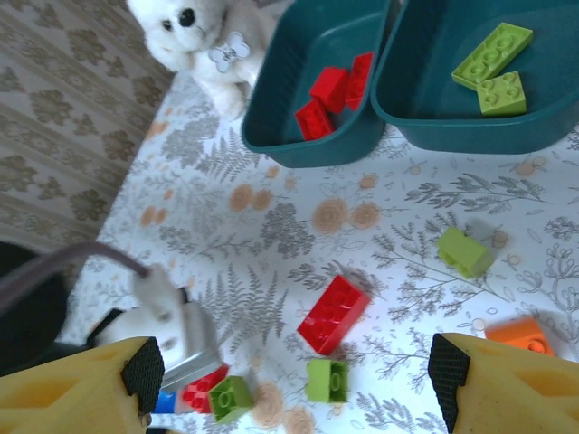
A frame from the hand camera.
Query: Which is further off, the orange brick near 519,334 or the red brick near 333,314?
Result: red brick
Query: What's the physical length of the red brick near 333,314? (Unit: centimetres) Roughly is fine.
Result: 6
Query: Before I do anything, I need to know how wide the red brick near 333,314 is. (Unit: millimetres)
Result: 37
